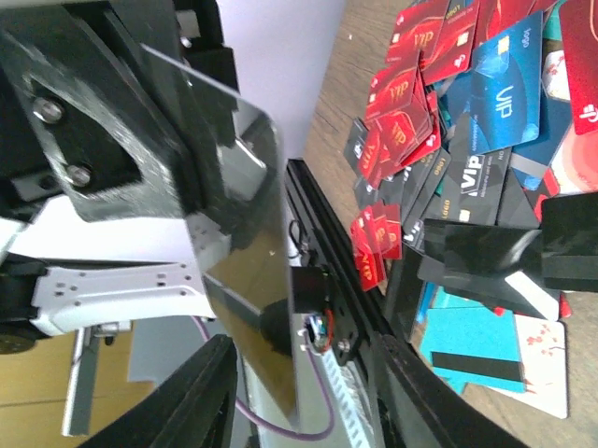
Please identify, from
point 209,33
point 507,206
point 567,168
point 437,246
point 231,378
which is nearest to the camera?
point 231,378

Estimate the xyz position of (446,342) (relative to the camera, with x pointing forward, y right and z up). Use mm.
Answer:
(291, 120, -95)

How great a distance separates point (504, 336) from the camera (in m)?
0.24

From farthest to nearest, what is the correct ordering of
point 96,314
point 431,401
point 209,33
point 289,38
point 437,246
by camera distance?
point 289,38 → point 96,314 → point 437,246 → point 209,33 → point 431,401

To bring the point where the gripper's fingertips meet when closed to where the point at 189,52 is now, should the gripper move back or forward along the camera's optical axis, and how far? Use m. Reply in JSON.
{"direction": "forward", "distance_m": 0.055}

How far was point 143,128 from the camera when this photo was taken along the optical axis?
3.05 inches

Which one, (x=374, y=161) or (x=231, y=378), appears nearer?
(x=231, y=378)

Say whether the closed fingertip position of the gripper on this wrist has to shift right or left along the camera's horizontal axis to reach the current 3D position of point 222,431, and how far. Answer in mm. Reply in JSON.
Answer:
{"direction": "left", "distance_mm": 19}

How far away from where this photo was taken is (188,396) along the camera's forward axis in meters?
0.06

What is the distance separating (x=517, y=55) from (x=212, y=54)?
0.21 meters

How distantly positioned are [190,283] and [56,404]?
3.31 meters

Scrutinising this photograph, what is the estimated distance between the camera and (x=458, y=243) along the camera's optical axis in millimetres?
278

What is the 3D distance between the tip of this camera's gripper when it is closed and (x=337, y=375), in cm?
39.3

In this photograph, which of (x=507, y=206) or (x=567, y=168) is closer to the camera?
(x=567, y=168)

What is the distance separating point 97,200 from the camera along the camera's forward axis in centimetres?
11.4

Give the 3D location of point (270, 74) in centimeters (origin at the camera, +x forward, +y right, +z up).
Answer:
(60.7, -4.4, 25.0)

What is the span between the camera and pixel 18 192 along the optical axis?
13.7 cm

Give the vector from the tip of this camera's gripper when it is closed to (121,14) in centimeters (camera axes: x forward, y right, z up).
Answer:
(0.7, -5.1, 9.4)

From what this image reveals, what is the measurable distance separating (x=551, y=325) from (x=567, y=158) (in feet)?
0.32

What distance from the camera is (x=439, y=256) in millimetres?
297

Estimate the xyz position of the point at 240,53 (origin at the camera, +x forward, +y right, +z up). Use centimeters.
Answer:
(57.8, -9.0, 27.2)

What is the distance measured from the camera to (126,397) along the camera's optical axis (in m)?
3.33

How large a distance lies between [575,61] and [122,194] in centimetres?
25.0

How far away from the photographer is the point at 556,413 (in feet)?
0.69

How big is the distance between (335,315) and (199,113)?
412mm

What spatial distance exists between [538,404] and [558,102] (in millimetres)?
183

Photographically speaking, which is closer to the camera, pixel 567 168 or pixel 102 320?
pixel 567 168
